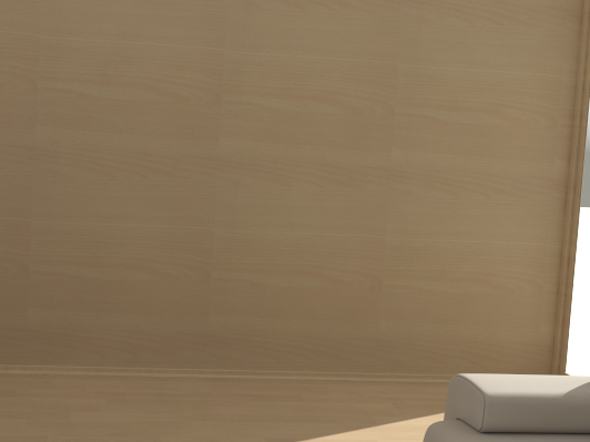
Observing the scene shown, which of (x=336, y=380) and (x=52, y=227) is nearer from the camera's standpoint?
(x=52, y=227)

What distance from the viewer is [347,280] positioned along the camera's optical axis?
570cm

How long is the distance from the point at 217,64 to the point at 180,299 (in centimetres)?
133

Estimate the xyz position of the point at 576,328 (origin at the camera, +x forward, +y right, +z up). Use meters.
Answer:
(5.77, 1.64, -0.63)

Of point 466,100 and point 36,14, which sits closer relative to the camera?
point 36,14

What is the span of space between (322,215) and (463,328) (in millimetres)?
1098

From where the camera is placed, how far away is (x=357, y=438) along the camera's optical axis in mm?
4626

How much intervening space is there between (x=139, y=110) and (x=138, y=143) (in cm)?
18

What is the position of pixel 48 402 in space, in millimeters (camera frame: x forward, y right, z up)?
(4858, -1223, -901)

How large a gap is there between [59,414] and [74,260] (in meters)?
1.02

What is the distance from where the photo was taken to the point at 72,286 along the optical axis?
5406 millimetres

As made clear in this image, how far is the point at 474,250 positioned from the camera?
19.1ft

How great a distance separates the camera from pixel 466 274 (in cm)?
583

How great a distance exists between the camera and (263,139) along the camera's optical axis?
5529 mm

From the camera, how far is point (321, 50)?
5.54 metres

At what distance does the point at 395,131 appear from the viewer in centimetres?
567

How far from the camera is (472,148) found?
5.76 metres

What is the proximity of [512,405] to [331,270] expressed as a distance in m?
2.42

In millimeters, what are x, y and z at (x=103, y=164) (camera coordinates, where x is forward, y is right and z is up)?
(5378, -1050, 310)

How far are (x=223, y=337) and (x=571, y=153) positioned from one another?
233 centimetres
